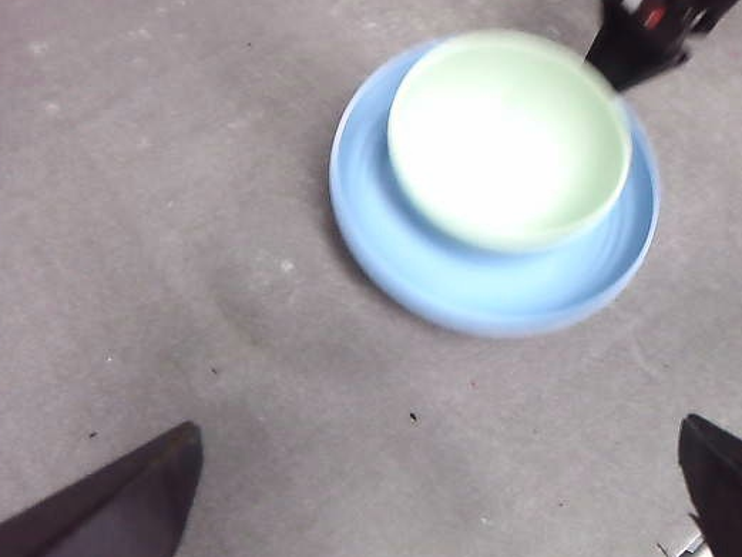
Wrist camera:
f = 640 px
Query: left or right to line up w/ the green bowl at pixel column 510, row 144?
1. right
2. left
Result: 1. right
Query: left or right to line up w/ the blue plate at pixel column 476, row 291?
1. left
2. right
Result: 2. right
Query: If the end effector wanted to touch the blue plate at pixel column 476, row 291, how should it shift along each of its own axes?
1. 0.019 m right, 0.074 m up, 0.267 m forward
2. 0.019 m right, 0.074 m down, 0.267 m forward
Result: 2. 0.019 m right, 0.074 m down, 0.267 m forward
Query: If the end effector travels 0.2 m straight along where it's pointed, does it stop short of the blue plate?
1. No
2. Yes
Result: 2. Yes
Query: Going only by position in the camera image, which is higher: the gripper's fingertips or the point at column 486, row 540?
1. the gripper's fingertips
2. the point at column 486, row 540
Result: 1. the gripper's fingertips
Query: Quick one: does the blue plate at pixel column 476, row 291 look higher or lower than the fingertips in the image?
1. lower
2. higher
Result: 2. higher
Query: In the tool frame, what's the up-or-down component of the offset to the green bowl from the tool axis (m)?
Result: 0.007 m up.
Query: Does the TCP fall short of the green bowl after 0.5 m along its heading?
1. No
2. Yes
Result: 1. No
